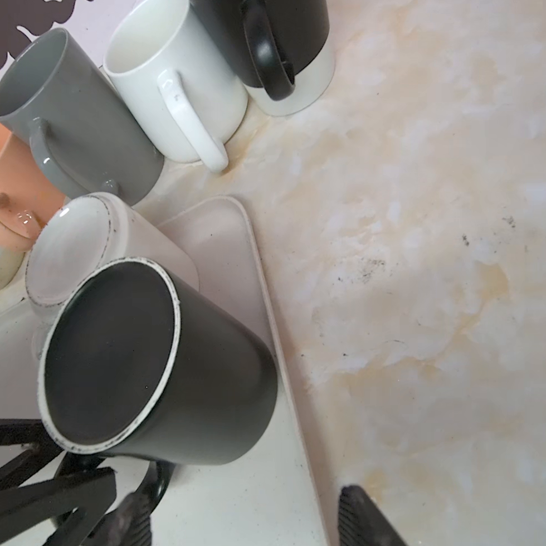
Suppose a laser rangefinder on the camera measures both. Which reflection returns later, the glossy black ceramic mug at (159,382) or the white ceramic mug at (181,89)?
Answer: the white ceramic mug
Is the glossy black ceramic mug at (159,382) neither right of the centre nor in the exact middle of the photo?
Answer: yes
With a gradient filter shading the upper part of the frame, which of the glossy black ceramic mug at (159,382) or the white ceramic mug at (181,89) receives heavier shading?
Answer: the white ceramic mug
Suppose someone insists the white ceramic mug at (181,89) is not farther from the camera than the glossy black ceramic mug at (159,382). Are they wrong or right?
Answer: wrong
